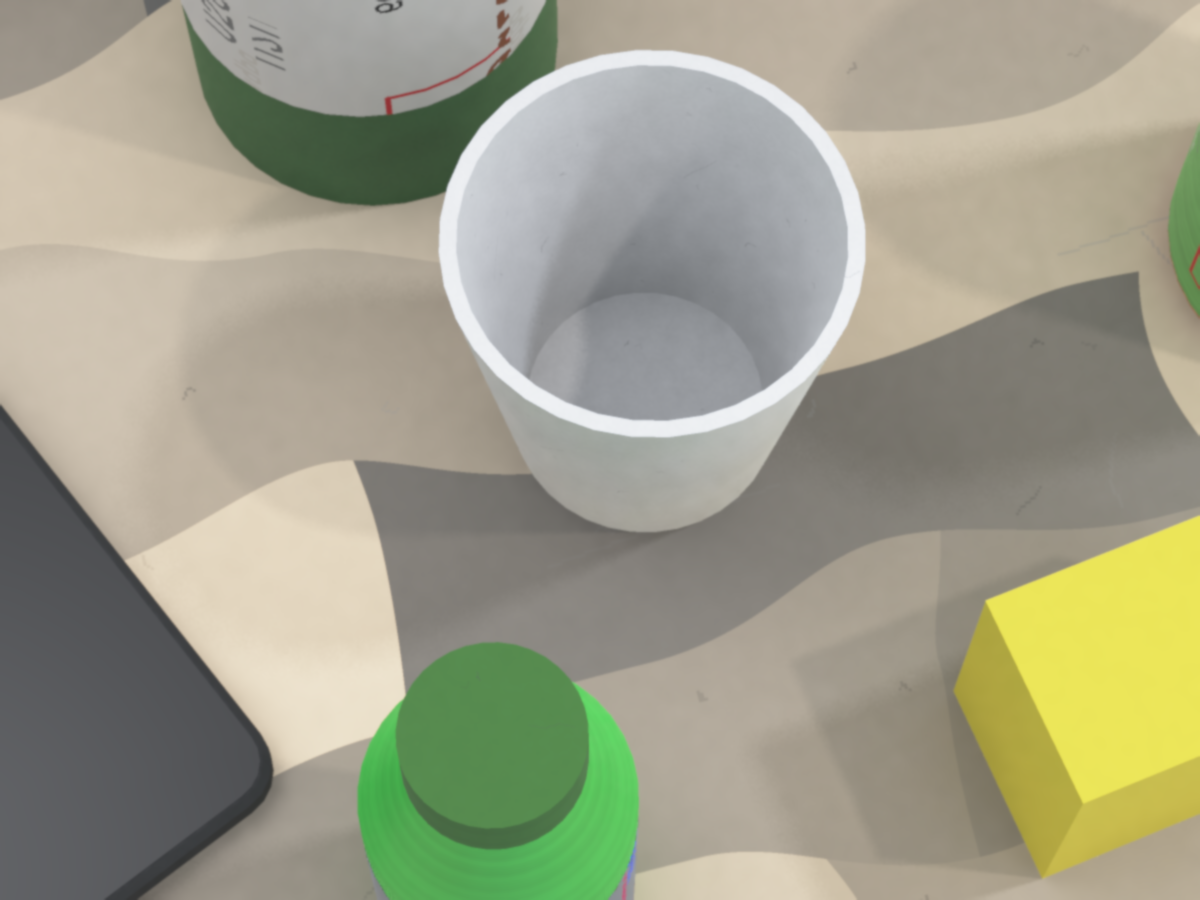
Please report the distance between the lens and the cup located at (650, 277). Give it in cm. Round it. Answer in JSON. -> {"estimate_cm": 65}
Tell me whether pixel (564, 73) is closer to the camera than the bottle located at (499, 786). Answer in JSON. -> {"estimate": false}
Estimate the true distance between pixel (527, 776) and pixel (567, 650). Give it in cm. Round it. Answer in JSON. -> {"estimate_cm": 13}
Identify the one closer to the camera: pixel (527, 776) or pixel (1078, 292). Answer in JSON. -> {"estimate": "pixel (527, 776)"}
